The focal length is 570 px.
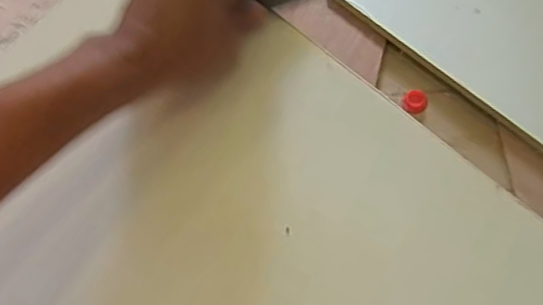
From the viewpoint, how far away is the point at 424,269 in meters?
0.356

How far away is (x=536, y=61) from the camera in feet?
3.279

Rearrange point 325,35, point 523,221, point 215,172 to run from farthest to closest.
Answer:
point 325,35 > point 215,172 > point 523,221

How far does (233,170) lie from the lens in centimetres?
41.3

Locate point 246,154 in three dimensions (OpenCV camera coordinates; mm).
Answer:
(-18, 2, 416)

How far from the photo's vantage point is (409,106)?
97.6 centimetres

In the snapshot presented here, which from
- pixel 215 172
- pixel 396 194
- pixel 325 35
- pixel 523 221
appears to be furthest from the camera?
pixel 325 35

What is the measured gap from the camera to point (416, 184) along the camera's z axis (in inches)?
14.69

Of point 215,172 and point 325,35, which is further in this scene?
point 325,35

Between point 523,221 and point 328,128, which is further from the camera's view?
point 328,128

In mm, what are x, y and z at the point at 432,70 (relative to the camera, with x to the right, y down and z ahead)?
(288, -147, 1014)

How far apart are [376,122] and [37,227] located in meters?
0.267

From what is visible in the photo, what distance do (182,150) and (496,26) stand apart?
80.4 centimetres

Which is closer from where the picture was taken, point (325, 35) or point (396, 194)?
point (396, 194)

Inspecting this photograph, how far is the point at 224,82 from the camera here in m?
0.447

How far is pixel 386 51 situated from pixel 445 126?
180mm

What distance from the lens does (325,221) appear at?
0.383 meters

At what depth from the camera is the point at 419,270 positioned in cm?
35.7

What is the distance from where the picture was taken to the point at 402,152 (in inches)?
15.01

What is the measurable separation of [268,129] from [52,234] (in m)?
0.182

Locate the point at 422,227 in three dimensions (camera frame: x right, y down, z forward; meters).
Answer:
(0.097, 0.048, 0.364)

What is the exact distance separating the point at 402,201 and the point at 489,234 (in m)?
0.057

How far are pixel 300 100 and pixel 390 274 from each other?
13.9cm
